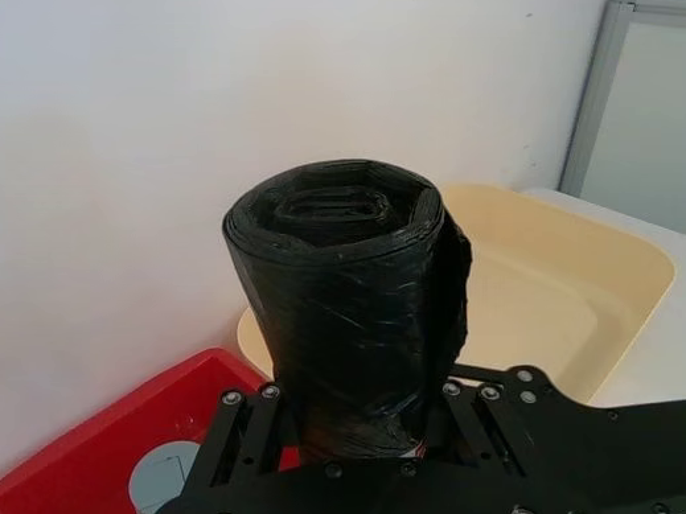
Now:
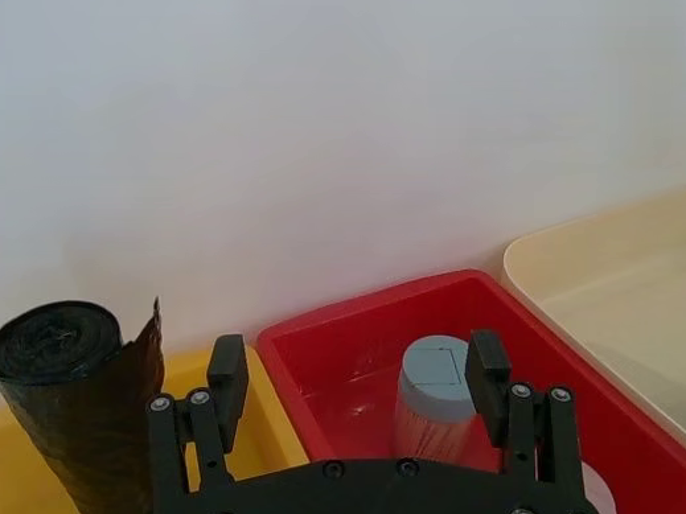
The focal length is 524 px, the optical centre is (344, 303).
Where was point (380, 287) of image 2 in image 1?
[117, 396]
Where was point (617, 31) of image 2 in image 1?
[272, 106]
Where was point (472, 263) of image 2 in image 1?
[209, 343]
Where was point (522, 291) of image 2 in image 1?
[254, 363]
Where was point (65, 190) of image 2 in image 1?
out of view
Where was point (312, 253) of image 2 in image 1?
[18, 396]
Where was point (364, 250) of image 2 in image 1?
[81, 372]
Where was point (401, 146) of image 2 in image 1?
[77, 270]
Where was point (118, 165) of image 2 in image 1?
out of view
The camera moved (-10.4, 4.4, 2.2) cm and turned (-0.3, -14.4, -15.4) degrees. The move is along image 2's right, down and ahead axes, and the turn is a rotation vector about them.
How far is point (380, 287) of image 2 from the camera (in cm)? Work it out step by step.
In image 1: (117, 396)
Lens distortion: small
Corrected for the turn = (117, 396) rotated by (0.3, 14.4, 15.4) degrees = (245, 344)
Parallax in x = 245 - 380 = -135 px
Pixels from centre = 245 - 344 = -99 px
Depth = (focal length · move right - pixels from centre · move ahead) / parallax = (524 · (-10.4) - (-99) · 2.2) / (-135) = (-5449.6 - (-217.8)) / (-135) = -5231.8 / (-135) = 38.8 cm
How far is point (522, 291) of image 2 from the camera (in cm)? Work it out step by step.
In image 1: (254, 363)
Lens distortion: small
Corrected for the turn = (254, 363) rotated by (0.3, 14.4, 15.4) degrees = (373, 351)
Parallax in x = 373 - 522 = -149 px
Pixels from centre = 373 - 344 = 29 px
Depth = (focal length · move right - pixels from centre · move ahead) / parallax = (524 · (-10.4) - 29 · 2.2) / (-149) = (-5449.6 - 63.8) / (-149) = -5513.4 / (-149) = 37.0 cm
